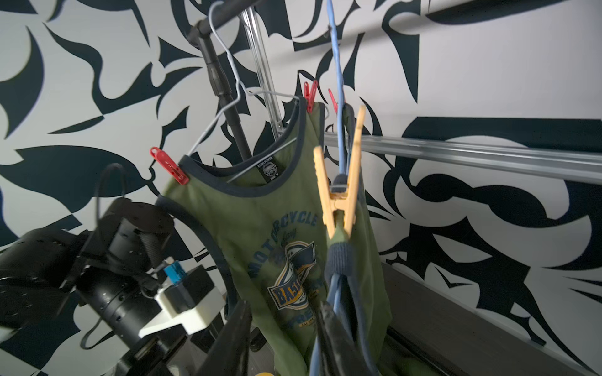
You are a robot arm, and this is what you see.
Prompt: fingertips—the yellow clothespin seen at (335,201) distance? Use cm. Format: JSON
Response: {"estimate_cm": 6.2}

